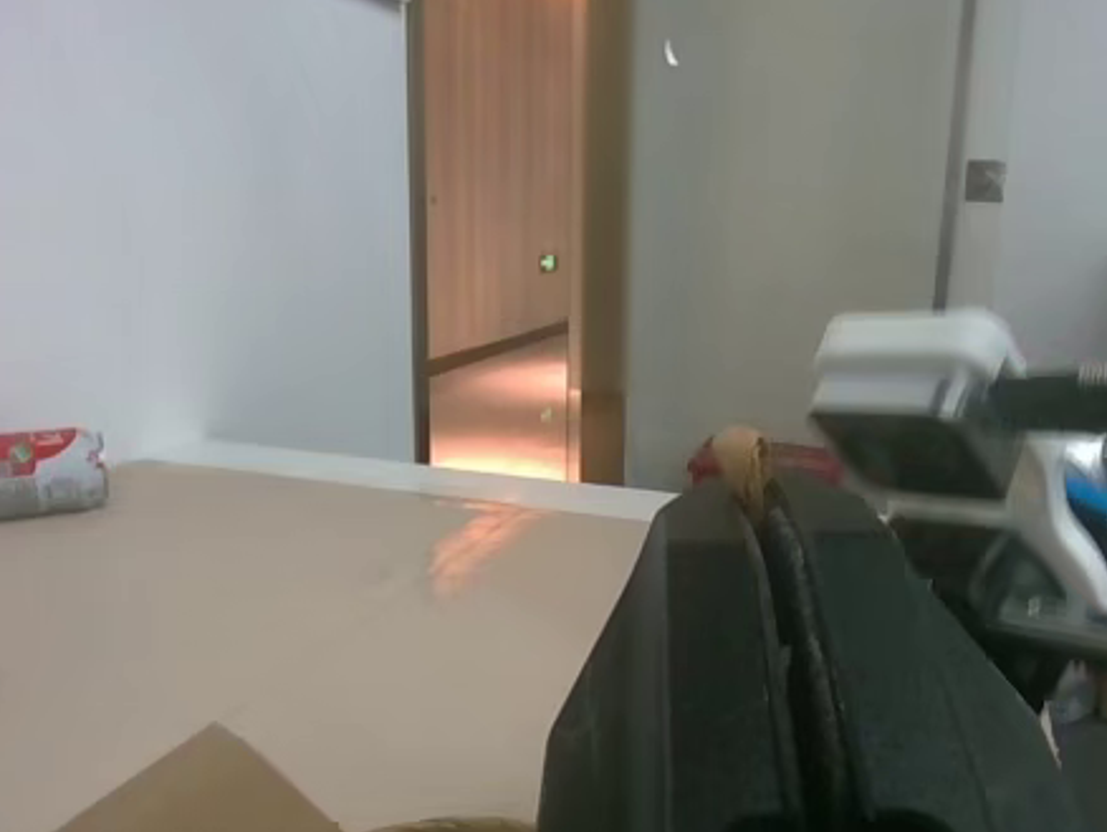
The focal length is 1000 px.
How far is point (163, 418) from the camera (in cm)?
92.2
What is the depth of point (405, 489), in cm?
86.2
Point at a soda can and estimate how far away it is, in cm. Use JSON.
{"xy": [46, 471], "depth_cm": 74.8}
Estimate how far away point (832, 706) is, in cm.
6.1
